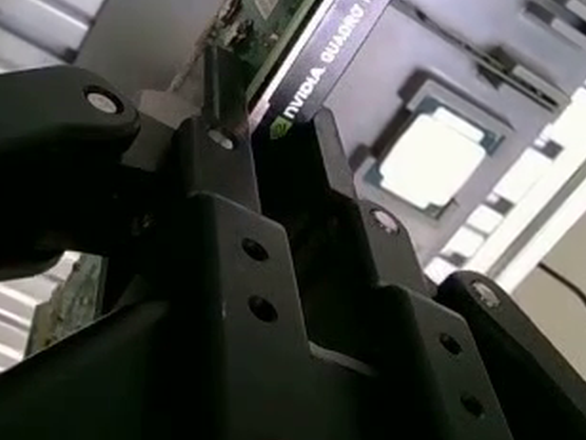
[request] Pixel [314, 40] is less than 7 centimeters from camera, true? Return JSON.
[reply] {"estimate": false}
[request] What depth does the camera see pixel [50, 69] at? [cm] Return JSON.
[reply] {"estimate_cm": 10}
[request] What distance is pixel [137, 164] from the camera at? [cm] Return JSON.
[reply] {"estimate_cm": 11}
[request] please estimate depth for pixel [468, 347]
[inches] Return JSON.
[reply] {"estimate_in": 4}
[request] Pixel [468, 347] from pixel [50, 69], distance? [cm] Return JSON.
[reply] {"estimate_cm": 7}
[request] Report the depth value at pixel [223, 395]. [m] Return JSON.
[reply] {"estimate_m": 0.07}
